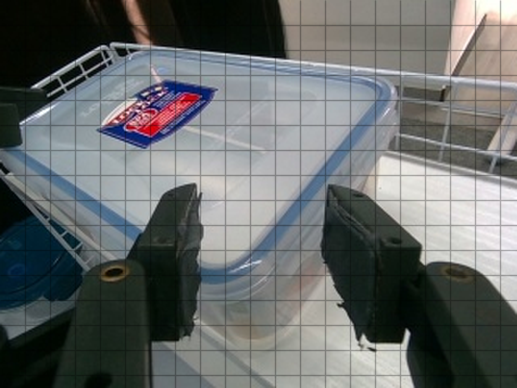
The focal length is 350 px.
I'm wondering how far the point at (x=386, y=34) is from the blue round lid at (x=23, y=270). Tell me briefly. Looks like 1566 mm.
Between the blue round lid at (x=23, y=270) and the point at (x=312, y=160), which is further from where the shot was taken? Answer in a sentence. The more distant is the blue round lid at (x=23, y=270).
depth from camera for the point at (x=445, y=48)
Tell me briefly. Estimated at 1441 mm.
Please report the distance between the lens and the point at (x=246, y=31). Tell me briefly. Approximately 1495 mm.
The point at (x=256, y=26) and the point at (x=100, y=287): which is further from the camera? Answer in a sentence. The point at (x=256, y=26) lies farther out.
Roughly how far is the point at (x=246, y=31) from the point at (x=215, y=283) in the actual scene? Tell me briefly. Roughly 1565 mm.
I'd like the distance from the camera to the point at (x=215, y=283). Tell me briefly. Roughly 108 mm.
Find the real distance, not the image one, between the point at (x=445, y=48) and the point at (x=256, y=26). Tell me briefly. About 763 mm, straight-line.
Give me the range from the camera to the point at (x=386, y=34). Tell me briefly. 1502 mm.
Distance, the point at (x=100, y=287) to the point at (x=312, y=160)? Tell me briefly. Roughly 94 mm in a straight line.
